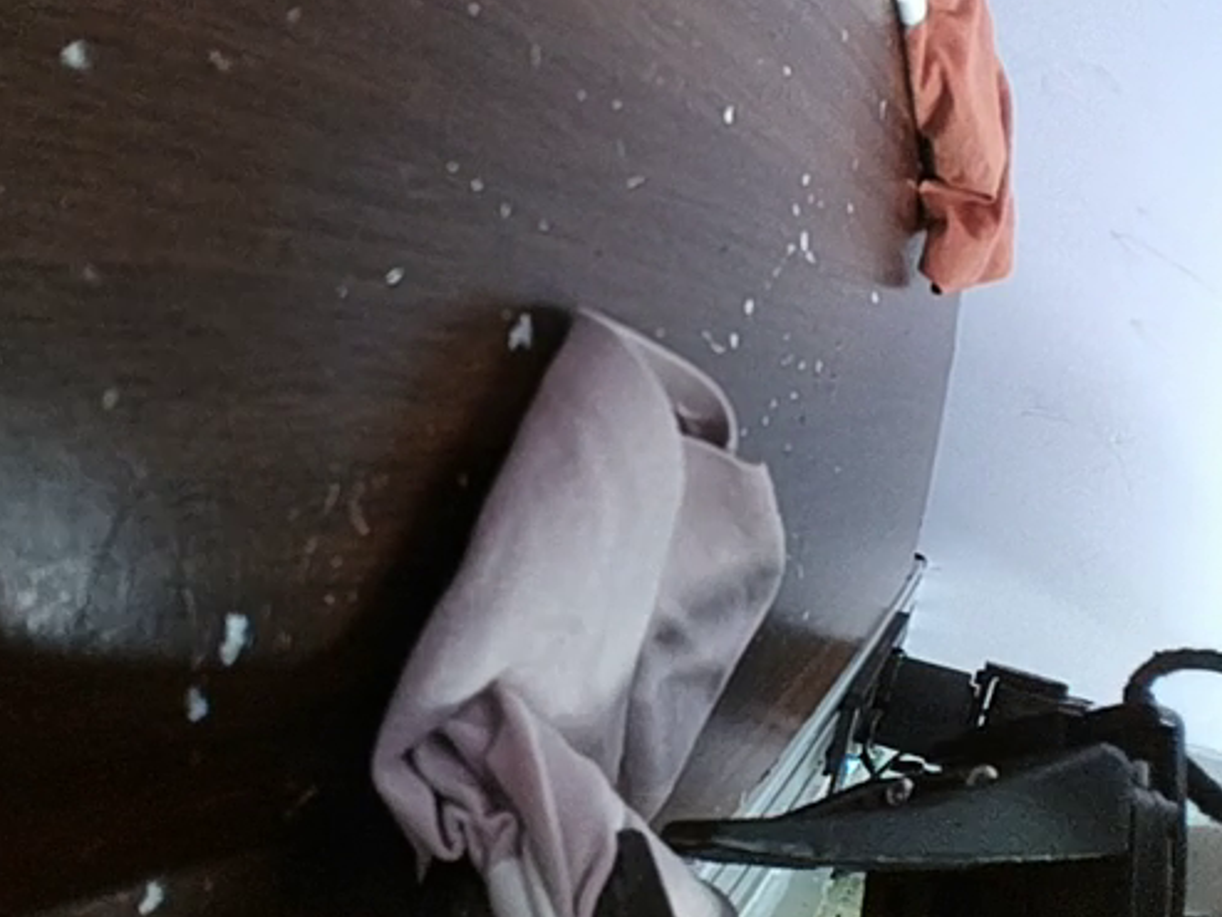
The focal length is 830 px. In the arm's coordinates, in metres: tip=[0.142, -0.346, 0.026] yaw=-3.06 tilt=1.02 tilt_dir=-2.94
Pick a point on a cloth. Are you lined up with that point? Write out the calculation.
Cloth: at (608, 596)
Where the gripper would land, going straight down: (544, 866)
Error right in the image ≈ 0.019 m
Error up in the image ≈ 0.029 m
Image right, in the arm's axes = (cos(yaw), sin(yaw)) = (cos(-3.06), sin(-3.06)) = (-0.997, -0.082)
Image up, in the arm's axes = (-sin(yaw), cos(yaw)) = (0.082, -0.997)
Move = error right * image right + error up * image up = 0.019 * (-0.997, -0.082) + 0.029 * (0.082, -0.997) = (-0.017, -0.030) m
Target = tip + move = (0.142, -0.346) + (-0.017, -0.030) = (0.125, -0.376) m
Length of the move = sqrt((-0.017)^2 + (-0.030)^2) = 0.034 m
Lined up (within 0.02 m)? 0.034 >= 0.02, so no
